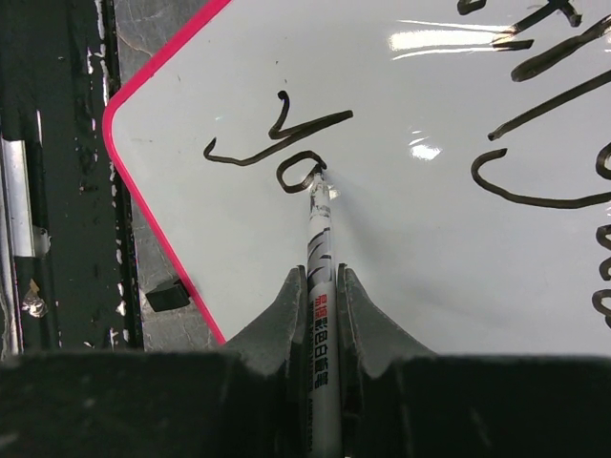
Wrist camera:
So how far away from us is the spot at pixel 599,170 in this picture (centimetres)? 13.3
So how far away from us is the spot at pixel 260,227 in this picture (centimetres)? 21.0
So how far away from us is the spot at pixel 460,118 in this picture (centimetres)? 14.8
